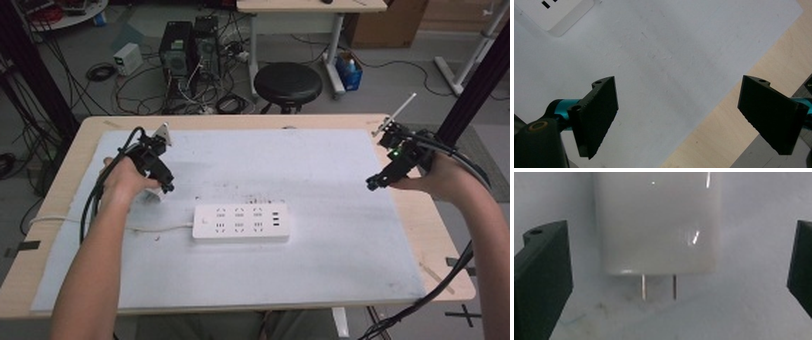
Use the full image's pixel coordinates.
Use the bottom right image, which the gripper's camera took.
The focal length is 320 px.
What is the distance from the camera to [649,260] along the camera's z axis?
0.117 m

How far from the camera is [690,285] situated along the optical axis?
150mm

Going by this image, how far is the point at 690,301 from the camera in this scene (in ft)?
0.500

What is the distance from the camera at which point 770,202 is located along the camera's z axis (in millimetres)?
138

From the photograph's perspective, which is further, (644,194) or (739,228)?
(739,228)

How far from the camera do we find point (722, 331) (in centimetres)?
15.8

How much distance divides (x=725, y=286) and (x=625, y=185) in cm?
7.0

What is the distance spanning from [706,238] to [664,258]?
1.7 cm

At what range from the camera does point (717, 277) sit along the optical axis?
0.488 ft

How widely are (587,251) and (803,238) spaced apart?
9.0 cm

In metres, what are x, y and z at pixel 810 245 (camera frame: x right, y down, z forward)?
(0.045, -0.003, 0.098)

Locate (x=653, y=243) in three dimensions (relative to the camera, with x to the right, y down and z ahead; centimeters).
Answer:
(-0.4, -0.5, 11.5)

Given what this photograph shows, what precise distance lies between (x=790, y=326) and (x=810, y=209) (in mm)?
57

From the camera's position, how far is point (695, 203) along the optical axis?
11.0 cm

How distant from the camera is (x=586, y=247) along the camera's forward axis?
0.471 ft

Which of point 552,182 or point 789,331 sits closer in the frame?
point 552,182

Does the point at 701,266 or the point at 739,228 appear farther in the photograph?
the point at 739,228
